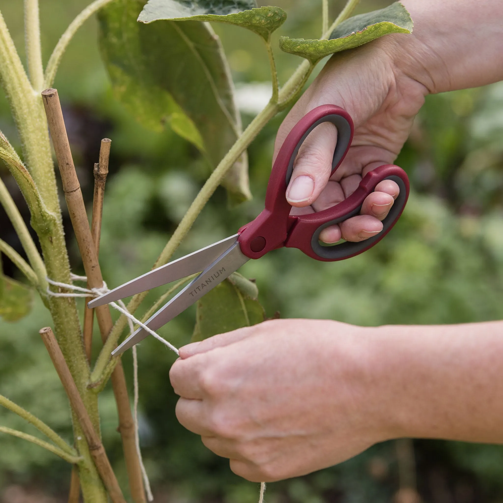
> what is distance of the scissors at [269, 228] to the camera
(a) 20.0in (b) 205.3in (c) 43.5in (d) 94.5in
(a) 20.0in
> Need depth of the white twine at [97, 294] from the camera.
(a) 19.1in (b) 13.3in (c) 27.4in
(a) 19.1in
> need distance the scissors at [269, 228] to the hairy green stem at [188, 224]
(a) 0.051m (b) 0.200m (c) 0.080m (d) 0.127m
(a) 0.051m
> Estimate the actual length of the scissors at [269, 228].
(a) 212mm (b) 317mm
(a) 212mm
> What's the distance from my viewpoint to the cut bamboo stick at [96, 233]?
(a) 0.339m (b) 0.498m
(b) 0.498m
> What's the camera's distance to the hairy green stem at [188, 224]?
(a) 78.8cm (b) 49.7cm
(b) 49.7cm
